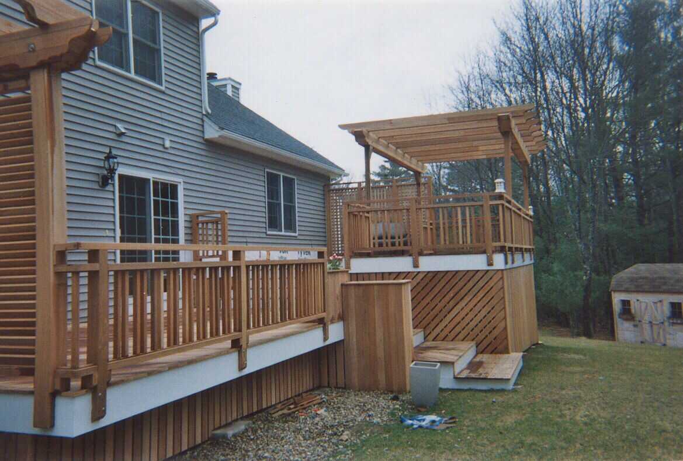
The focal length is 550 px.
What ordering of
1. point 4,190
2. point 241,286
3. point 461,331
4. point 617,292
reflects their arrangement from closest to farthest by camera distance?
point 4,190 < point 241,286 < point 461,331 < point 617,292

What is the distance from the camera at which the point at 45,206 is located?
3.35 meters

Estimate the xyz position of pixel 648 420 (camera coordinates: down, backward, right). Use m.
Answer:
(1.95, -5.60, 3.15)

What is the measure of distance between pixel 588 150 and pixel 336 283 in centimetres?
1680

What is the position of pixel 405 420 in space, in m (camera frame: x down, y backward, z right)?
(1.97, -5.65, 0.67)

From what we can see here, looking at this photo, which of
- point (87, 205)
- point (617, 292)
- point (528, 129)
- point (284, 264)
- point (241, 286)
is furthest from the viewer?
point (617, 292)

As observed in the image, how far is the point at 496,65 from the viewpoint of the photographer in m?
23.1

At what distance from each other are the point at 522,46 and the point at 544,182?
556cm

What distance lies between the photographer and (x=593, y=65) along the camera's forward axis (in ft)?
67.7

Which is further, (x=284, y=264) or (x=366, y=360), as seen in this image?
(x=366, y=360)

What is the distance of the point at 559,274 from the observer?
19.3 meters

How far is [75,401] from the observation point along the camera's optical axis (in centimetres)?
316

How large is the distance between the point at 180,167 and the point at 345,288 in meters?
3.57

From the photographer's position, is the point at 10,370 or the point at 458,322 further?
the point at 458,322

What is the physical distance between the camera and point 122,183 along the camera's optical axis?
759 cm

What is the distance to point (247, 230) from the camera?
34.4ft

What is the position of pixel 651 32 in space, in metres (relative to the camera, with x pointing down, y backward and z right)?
(-7.56, -20.84, 11.85)

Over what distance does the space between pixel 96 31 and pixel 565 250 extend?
19.5 metres

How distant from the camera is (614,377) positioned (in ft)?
25.4

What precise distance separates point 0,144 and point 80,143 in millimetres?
3562

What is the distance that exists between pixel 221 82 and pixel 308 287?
1055 cm

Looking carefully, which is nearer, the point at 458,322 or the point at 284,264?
the point at 284,264

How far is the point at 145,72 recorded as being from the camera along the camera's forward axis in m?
8.29
